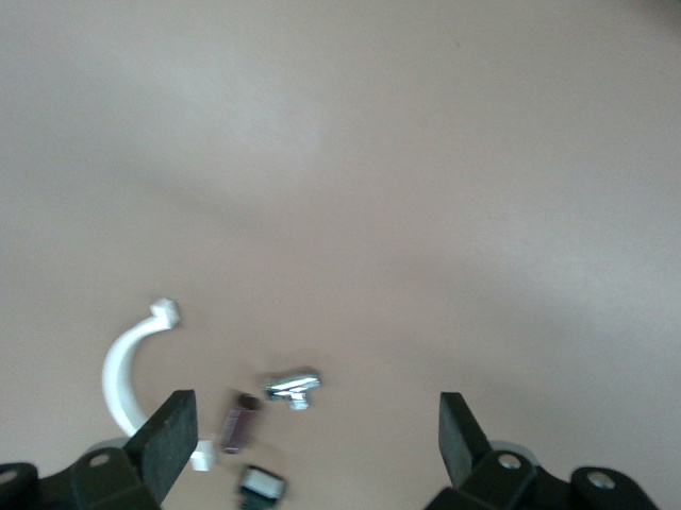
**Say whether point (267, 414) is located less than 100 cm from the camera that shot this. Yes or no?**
yes

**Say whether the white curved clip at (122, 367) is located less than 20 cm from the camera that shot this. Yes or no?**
no

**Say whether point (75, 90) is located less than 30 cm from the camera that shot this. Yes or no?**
no

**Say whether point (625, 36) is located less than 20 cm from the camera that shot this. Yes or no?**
no

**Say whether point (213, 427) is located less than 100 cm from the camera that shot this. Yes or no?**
yes

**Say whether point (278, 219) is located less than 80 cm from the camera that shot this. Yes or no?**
yes

